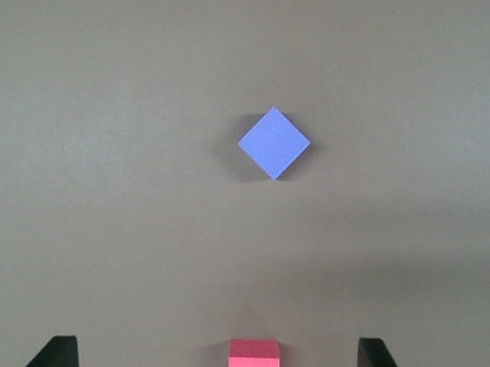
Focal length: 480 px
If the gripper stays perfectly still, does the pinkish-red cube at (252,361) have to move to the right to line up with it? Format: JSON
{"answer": false}
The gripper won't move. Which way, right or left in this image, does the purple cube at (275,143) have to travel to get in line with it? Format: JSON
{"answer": "left"}
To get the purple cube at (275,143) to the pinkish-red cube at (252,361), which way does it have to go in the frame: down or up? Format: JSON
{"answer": "down"}
